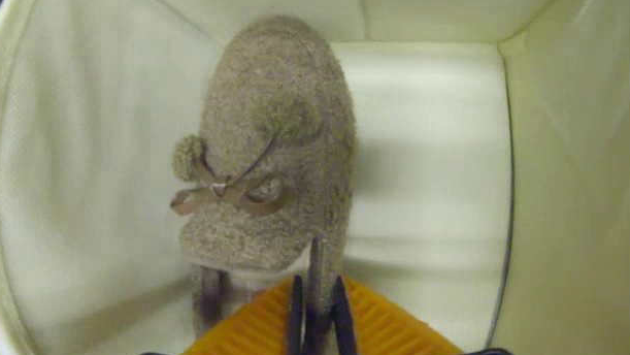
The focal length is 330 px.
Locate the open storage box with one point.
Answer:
[615, 100]

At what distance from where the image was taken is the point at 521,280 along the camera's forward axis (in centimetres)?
16.3

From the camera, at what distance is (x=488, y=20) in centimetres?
14.3

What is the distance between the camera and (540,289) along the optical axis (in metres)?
0.136

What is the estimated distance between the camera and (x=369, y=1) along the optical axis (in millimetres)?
139

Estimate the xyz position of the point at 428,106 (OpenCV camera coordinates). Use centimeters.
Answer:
(7.1, -4.9, 19.5)

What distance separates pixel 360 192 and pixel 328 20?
118 millimetres

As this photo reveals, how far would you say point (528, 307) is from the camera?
0.146 meters

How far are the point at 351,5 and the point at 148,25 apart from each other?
4.03 inches

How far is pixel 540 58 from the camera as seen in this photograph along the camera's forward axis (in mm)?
131

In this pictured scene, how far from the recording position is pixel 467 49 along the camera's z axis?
188 millimetres

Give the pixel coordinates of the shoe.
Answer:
(274, 151)

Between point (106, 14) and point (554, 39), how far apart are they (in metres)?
0.203

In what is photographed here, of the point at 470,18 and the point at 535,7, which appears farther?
the point at 470,18

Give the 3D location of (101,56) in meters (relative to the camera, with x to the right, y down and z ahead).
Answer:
(-0.089, -0.053, 0.107)

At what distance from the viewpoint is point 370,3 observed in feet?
0.462

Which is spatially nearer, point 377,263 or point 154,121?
point 154,121

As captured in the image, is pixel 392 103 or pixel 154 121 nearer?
pixel 154 121

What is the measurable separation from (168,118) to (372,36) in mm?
132
